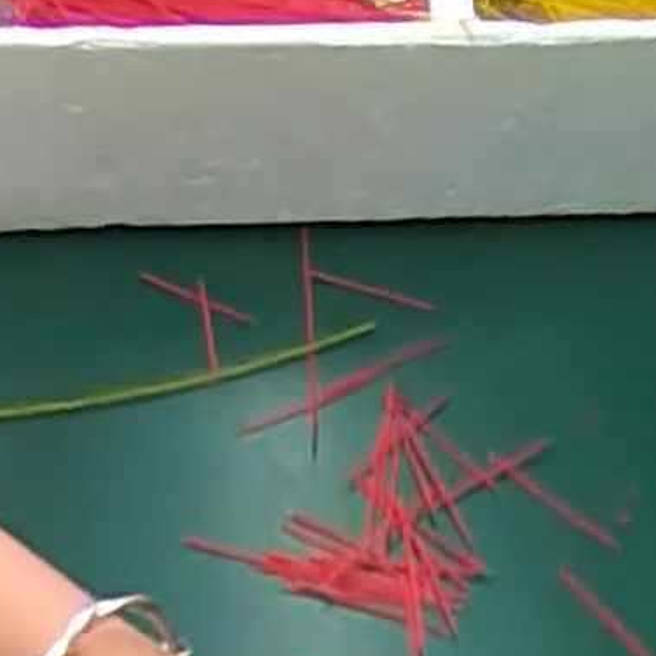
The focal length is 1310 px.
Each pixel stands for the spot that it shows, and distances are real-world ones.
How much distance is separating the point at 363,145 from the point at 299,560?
0.454ft

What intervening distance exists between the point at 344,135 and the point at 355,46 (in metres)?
0.035

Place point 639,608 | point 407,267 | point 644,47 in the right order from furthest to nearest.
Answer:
point 407,267 → point 644,47 → point 639,608

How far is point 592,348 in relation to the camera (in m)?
0.411

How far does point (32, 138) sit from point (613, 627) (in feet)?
0.758

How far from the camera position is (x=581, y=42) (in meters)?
0.400

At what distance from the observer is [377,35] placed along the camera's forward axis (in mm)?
398

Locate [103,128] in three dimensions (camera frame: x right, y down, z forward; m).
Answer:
(-0.072, -0.064, 0.419)

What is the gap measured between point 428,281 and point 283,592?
12.3 cm

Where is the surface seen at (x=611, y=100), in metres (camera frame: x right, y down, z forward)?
(0.092, -0.074, 0.417)

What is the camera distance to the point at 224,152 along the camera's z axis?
427mm

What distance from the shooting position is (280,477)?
1.264ft

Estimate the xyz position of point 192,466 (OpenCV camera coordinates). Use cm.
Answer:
(-3.9, 3.9, 38.9)

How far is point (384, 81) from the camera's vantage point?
40.8 centimetres

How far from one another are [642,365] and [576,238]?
0.067 meters

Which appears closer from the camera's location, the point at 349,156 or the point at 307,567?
the point at 307,567

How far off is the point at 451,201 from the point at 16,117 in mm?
147

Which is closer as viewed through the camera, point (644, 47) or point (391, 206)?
point (644, 47)

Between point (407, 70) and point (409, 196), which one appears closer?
point (407, 70)

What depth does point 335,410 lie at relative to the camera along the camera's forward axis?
400mm

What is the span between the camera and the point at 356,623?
1.162 feet

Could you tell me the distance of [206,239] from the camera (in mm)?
460

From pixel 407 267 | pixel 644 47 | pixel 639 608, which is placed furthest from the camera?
pixel 407 267
